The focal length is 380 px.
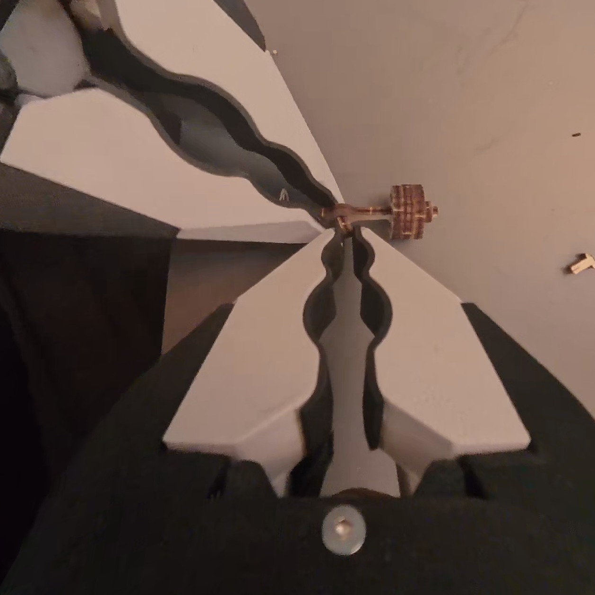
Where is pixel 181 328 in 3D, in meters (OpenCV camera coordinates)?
(-0.049, 0.012, 0.179)

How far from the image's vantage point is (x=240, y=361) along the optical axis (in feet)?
0.270

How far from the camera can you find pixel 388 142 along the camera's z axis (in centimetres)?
15.4

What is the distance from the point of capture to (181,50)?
100mm

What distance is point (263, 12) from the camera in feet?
0.525

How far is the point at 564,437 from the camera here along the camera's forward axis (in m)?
0.061

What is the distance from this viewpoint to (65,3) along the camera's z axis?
103 millimetres

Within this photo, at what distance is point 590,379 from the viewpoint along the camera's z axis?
144 mm

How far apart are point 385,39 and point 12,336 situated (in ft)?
0.686

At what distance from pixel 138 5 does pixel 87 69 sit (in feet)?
0.100

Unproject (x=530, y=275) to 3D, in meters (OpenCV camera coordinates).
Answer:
(0.098, -0.010, 0.146)

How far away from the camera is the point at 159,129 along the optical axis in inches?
4.02

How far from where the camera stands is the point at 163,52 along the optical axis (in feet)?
0.321

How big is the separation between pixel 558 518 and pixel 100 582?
60 millimetres

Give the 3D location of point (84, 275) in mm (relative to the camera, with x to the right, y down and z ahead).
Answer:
(-93, -12, 185)
